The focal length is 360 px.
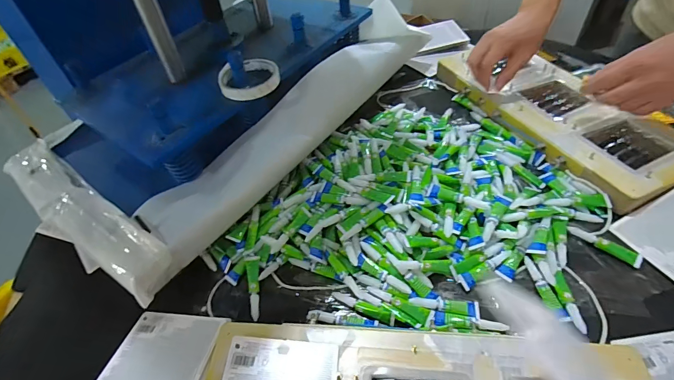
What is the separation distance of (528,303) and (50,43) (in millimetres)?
880

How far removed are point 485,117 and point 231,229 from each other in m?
0.480

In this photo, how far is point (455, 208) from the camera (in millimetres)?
510

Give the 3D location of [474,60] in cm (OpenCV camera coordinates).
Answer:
(23.4, -22.0, 62.5)

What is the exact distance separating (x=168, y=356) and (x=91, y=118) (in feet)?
1.238

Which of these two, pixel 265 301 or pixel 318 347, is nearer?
pixel 318 347

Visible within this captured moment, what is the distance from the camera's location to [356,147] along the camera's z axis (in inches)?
22.79

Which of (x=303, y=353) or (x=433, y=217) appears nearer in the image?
(x=303, y=353)

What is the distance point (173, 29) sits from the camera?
633 millimetres

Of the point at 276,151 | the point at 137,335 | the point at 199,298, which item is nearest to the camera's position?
the point at 137,335

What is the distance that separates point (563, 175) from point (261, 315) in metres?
0.478

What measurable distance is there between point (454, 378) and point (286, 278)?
228 millimetres

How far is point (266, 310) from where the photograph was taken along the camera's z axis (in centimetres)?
45.6

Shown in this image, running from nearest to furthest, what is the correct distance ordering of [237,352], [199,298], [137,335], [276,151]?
[237,352]
[137,335]
[199,298]
[276,151]

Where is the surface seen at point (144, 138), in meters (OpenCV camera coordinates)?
(-0.257, -0.069, 0.464)

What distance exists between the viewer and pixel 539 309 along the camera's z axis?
16.83 inches

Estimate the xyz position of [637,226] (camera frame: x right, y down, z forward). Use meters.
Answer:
(0.389, 0.047, 0.490)

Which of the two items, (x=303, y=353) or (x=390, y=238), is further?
(x=390, y=238)

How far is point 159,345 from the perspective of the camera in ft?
1.339

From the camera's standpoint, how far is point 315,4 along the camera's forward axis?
4.302ft

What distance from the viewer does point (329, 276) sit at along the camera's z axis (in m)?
0.477

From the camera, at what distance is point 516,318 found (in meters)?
0.423

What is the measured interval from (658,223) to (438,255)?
0.283 metres
